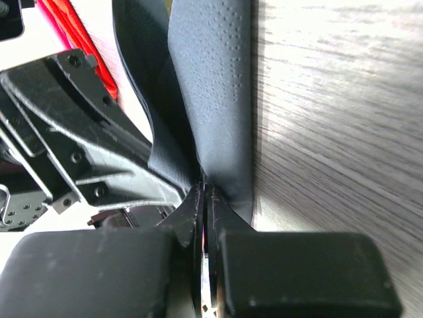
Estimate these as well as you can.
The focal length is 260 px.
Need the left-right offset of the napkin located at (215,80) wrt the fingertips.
0.4 cm right.
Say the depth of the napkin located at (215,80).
8.9 cm.
